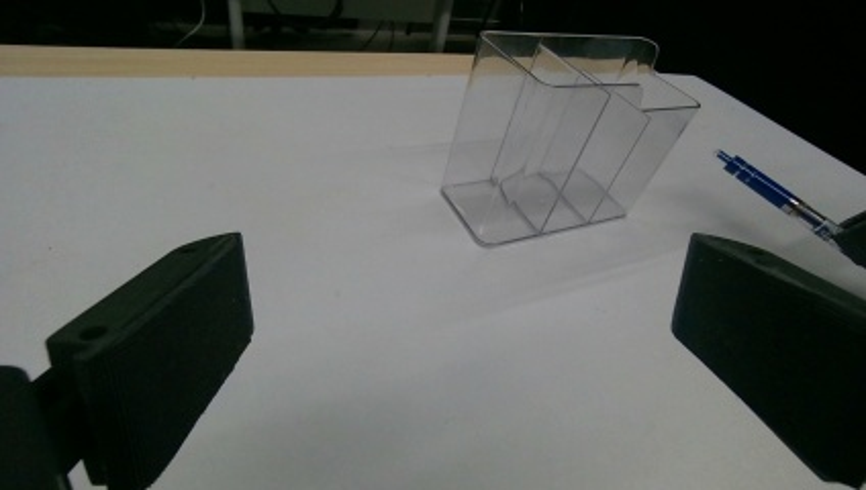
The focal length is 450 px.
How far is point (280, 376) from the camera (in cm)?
18.4
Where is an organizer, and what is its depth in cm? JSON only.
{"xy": [572, 123], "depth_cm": 21.5}
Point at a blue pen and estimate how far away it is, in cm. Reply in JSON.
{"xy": [750, 176], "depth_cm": 29.7}
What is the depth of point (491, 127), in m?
0.234
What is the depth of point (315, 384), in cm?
18.5
